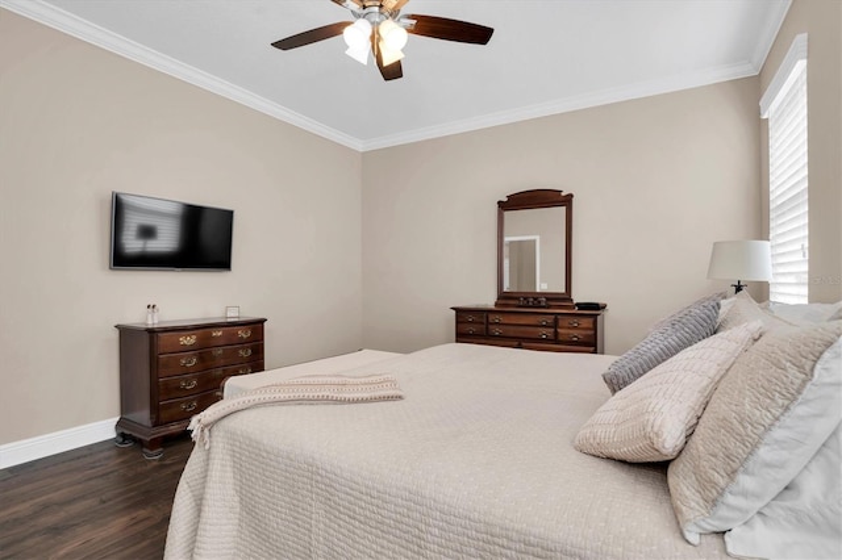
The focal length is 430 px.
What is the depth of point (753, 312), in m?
1.558
